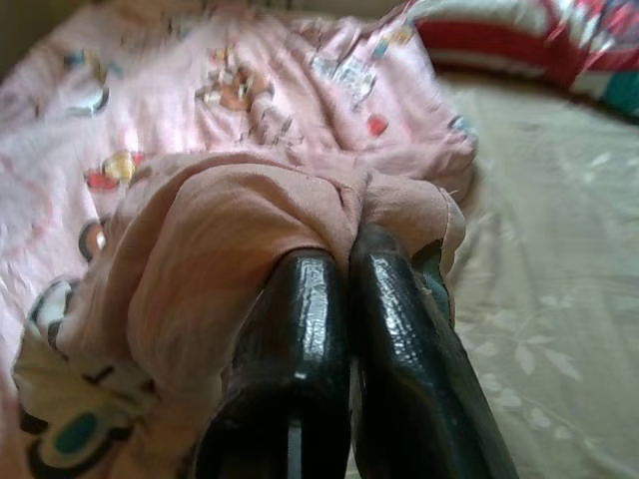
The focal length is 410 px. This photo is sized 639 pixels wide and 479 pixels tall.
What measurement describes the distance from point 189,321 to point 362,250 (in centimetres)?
4.7

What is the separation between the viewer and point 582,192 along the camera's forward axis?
68.7 centimetres

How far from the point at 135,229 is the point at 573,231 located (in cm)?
66.6

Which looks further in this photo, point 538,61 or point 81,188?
point 538,61

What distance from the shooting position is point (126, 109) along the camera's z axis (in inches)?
27.64

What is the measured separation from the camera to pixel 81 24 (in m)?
0.877

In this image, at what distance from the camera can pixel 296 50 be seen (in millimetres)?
980

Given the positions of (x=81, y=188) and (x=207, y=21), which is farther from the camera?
(x=207, y=21)

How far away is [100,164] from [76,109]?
0.147 metres

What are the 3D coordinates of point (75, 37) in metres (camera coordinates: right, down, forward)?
(-0.503, -0.420, 0.832)

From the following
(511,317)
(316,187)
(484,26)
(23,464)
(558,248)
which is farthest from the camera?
(484,26)

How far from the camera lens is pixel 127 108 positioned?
2.314 feet

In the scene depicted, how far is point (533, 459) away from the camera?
364 millimetres

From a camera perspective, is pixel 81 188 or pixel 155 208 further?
pixel 81 188

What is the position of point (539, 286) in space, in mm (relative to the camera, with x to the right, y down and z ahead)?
(298, 67, 519)

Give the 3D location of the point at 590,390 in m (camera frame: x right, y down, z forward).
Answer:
(0.295, 0.164, 0.417)

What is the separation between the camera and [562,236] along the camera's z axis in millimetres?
598

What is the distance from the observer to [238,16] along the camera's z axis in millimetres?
1135

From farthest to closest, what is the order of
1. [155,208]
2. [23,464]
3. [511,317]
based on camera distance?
[511,317], [23,464], [155,208]

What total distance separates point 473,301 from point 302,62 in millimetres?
690

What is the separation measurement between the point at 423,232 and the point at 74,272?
470 millimetres

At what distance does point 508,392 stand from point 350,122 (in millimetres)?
505

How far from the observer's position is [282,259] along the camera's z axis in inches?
2.98
